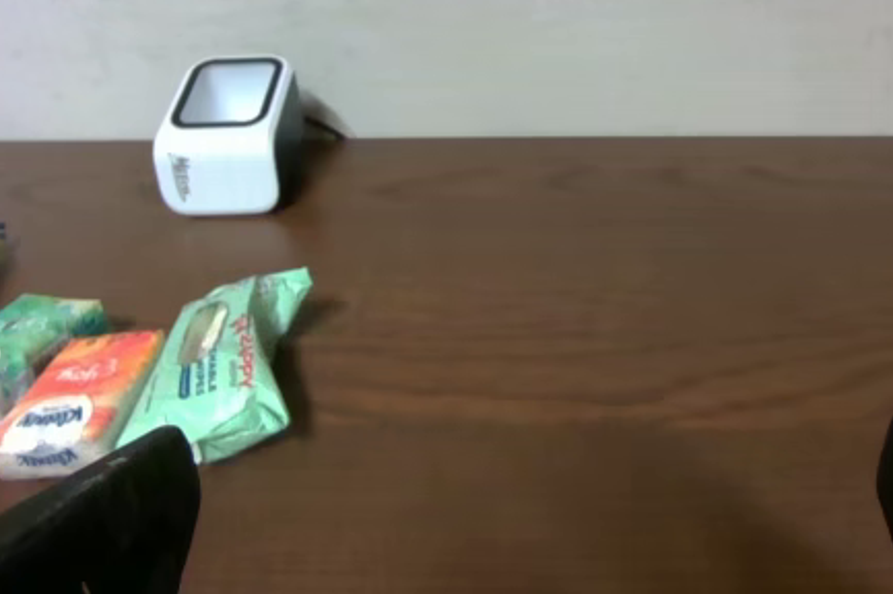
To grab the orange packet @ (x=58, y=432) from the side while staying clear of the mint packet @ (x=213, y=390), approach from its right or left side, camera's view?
left

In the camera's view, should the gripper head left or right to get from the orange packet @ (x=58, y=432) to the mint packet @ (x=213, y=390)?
right

